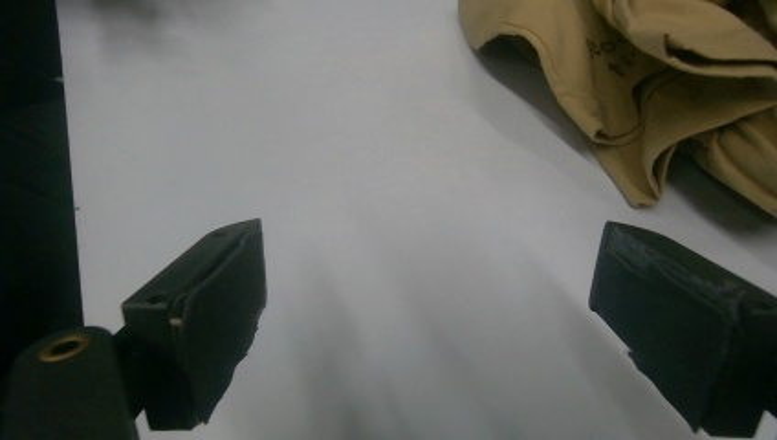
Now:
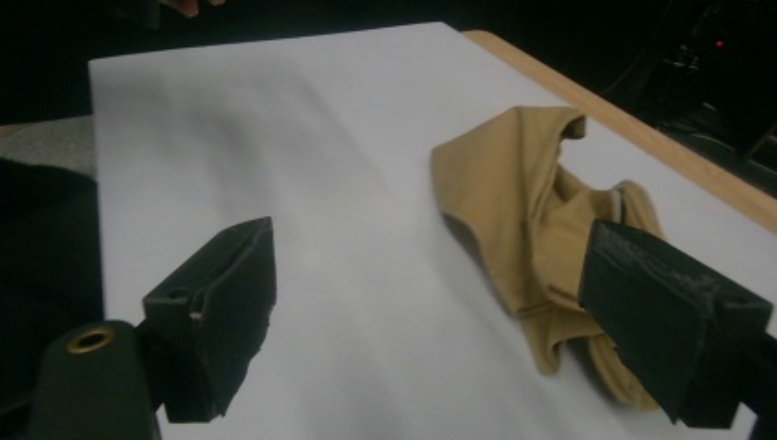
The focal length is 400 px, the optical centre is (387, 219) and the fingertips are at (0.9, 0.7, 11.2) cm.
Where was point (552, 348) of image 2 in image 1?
[652, 165]
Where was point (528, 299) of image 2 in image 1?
[606, 125]
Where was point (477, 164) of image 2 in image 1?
out of view
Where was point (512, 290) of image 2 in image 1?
[586, 110]
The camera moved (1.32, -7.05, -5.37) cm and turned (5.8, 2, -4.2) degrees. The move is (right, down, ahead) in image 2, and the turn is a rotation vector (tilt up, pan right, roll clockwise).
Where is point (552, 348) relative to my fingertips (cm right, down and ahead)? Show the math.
In image 1: (652, 165)
Lens distortion: small
With the camera's turn undone = (652, 165) rotated by (-5.8, -2, 4.2) degrees = (633, 225)
Parallax in y = 225 - 348 = -123 px
Pixels from centre = 225 - 219 = 6 px
Depth = (focal length · move down - pixels from centre · move ahead) / parallax = (400 · (-7.05) - 6 · (-5.37)) / (-123) = (-2820 - (-32.22)) / (-123) = -2787.78 / (-123) = 22.7 cm
Right of the camera = (x - centre x) · depth / focal length = (552 - 387) · 22.7 / 400 = 9.4 cm
Down from the camera = (y - centre y) · depth / focal length = (348 - 219) · 22.7 / 400 = 7.3 cm
From the fingertips = (right, down, depth) - fingertips = (9.4, 7.3, 22.7) - (0.9, 0.7, 11.2) = (8.5, 6.6, 11.5) cm
Between the fingers? no
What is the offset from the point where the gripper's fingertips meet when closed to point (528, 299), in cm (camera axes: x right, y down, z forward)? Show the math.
In image 1: (606, 125)
Lens distortion: small
With the camera's turn undone = (606, 125) rotated by (-5.8, -2, 4.2) degrees = (589, 183)
Parallax in y = 183 - 299 = -116 px
Pixels from centre = 183 - 219 = -36 px
Depth = (focal length · move down - pixels from centre · move ahead) / parallax = (400 · (-7.05) - (-36) · (-5.37)) / (-116) = (-2820 - 193.32) / (-116) = -3013.32 / (-116) = 26.0 cm
Right of the camera = (x - centre x) · depth / focal length = (528 - 387) · 26.0 / 400 = 9.2 cm
Down from the camera = (y - centre y) · depth / focal length = (299 - 219) · 26.0 / 400 = 5.2 cm
From the fingertips = (right, down, depth) - fingertips = (9.2, 5.2, 26.0) - (0.9, 0.7, 11.2) = (8.3, 4.5, 14.8) cm
Between the fingers? no
